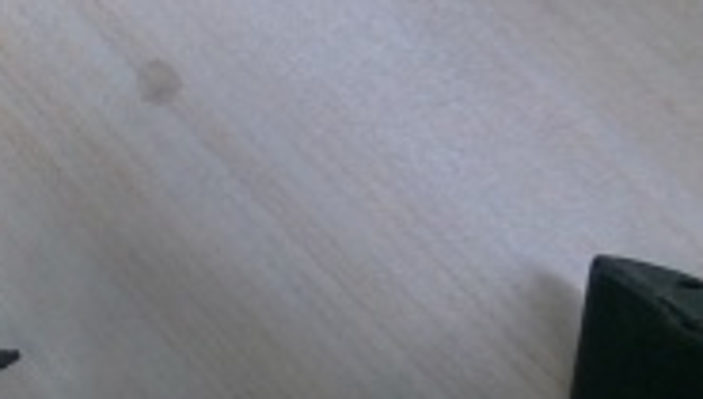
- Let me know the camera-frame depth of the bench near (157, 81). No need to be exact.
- 12 centimeters
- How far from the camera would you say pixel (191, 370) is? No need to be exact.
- 11 centimeters
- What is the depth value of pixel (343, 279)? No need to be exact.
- 11 centimeters
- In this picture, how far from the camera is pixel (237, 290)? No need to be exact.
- 11 centimeters
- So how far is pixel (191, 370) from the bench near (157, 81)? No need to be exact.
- 4 centimeters
